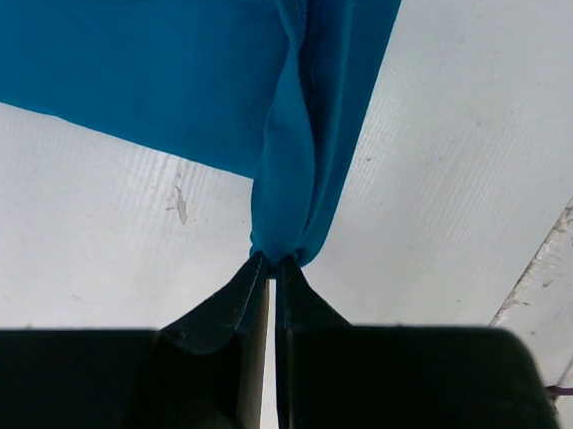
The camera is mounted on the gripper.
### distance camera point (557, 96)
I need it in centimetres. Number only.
27.8

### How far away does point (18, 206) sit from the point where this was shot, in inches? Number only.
10.7

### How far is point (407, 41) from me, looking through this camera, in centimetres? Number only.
25.5

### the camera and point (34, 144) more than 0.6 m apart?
no

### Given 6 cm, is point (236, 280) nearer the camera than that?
no

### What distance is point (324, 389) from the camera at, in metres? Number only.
0.031

